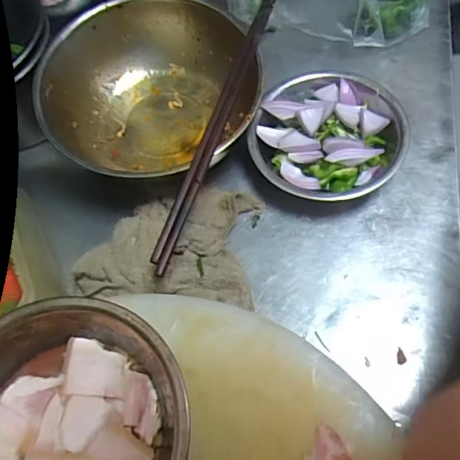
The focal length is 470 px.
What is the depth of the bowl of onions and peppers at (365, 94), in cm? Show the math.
Opposite edges: (246, 136), (410, 136)
True size ~ 18.4 cm
Size in the image = 410 - 246 = 164 px
Distance from the camera = focal length * true size / size in the image = 470 * 18.4 / 164 = 52.7 cm
